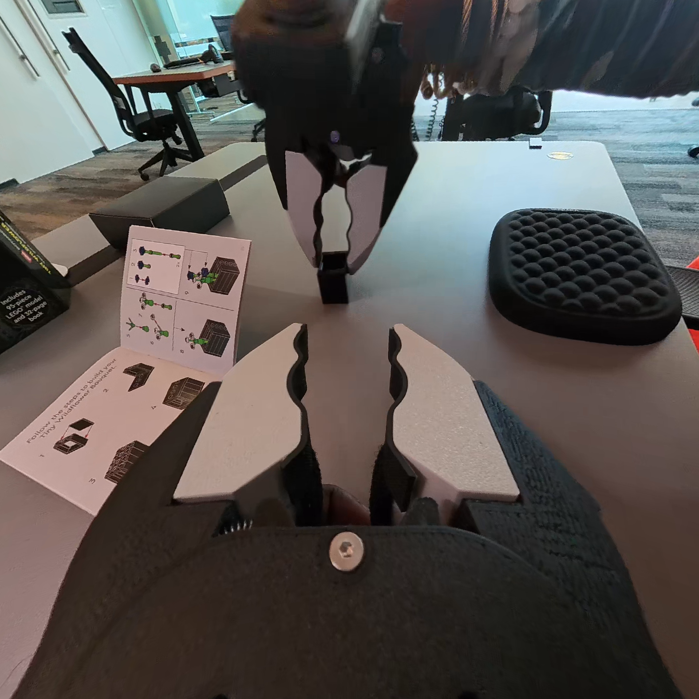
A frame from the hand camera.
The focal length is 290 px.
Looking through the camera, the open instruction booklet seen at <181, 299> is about 223 mm away.
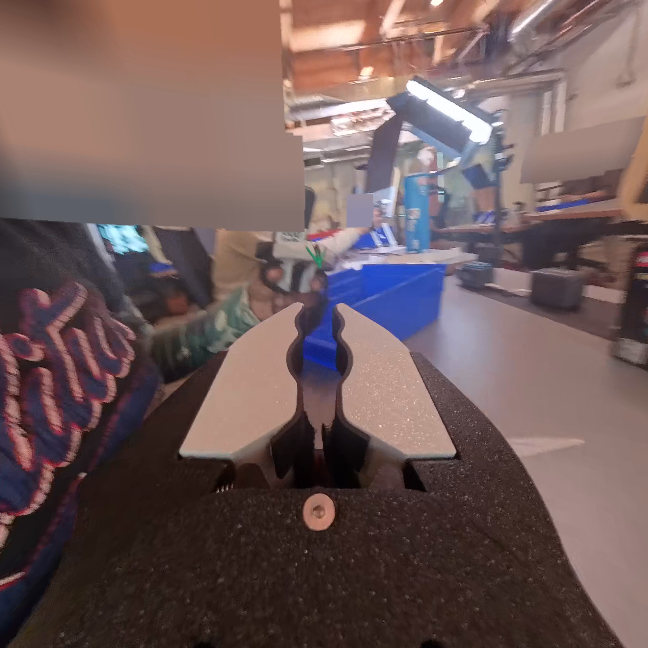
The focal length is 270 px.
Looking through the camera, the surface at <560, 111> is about 4362 mm away.
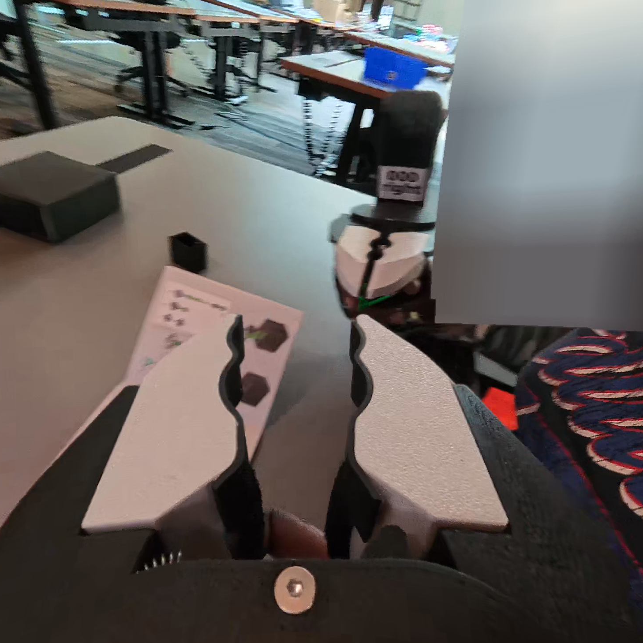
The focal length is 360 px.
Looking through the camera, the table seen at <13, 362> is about 268 mm away.
